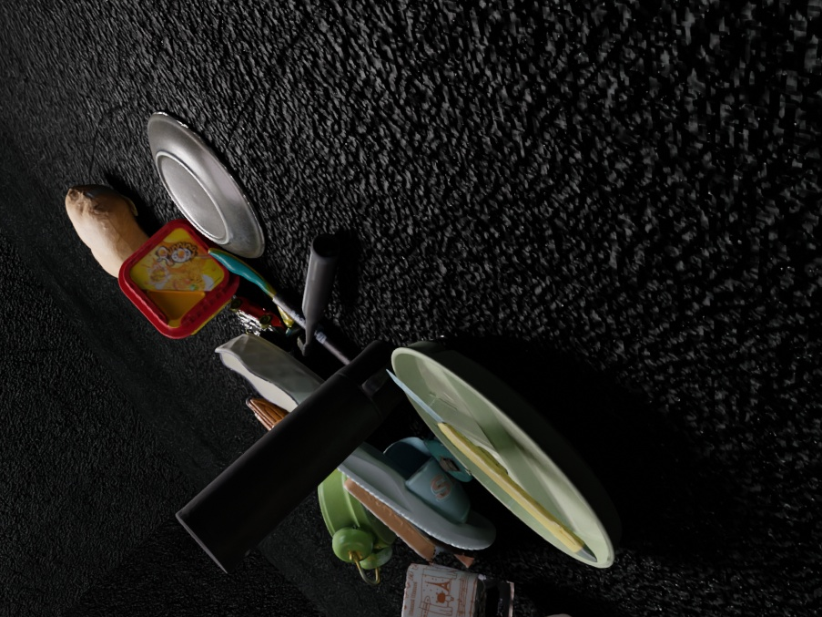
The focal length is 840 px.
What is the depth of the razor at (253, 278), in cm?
91.0
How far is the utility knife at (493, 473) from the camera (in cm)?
63.7
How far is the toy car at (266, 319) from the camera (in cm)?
97.5
